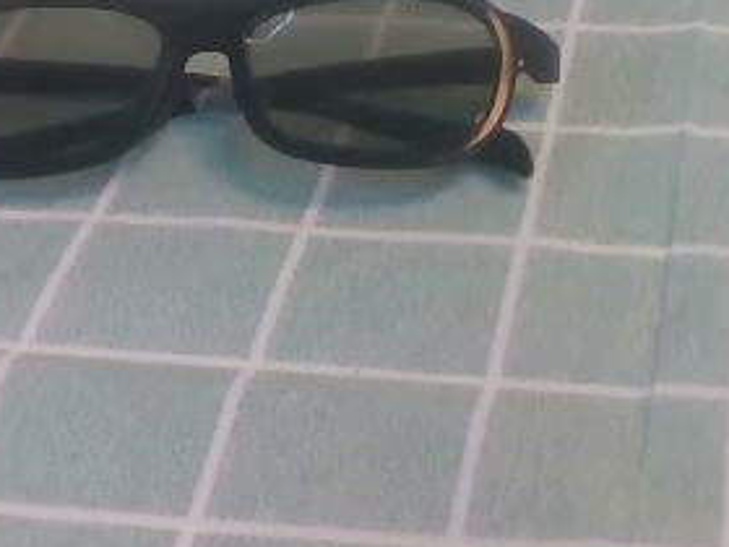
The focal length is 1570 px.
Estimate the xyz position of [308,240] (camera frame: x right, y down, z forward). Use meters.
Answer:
(-0.012, -0.007, 0.352)

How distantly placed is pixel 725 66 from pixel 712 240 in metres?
0.064

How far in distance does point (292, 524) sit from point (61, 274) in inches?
3.60

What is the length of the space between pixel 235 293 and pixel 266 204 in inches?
1.13

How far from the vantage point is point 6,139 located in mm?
379

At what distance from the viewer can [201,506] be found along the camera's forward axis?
0.988 ft

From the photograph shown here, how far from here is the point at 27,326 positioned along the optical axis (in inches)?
13.50

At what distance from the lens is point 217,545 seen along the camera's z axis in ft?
0.965

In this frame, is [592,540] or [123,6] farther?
[123,6]

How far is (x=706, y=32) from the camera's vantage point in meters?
0.391

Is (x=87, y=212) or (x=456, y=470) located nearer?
(x=456, y=470)

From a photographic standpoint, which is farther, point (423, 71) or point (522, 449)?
point (423, 71)

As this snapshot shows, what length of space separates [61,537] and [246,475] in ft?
0.114

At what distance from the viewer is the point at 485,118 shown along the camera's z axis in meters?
0.358

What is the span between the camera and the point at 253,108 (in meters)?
0.368

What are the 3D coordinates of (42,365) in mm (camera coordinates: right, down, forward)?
(-65, 19, 334)

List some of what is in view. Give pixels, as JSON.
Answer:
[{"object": "glasses", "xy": [339, 74]}]

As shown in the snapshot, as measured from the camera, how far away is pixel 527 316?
1.068 feet
